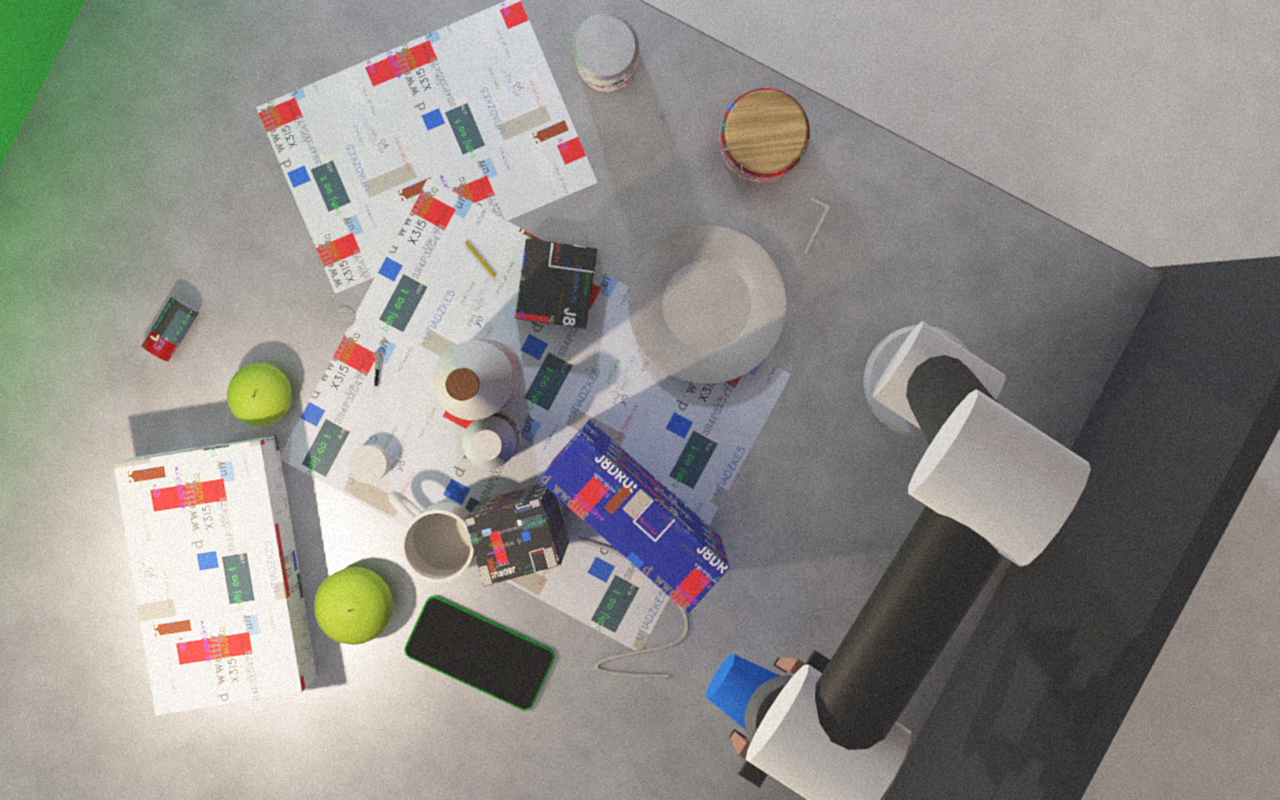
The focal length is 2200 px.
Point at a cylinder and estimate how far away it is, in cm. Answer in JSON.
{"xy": [369, 463], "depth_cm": 226.7}
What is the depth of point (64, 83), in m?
2.29
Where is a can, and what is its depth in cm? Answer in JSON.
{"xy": [606, 52], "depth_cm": 215.8}
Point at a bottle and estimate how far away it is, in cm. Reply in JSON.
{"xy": [477, 378], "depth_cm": 199.8}
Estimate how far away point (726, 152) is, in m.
2.18
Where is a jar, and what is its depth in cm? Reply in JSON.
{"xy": [764, 135], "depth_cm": 216.3}
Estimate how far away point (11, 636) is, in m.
2.31
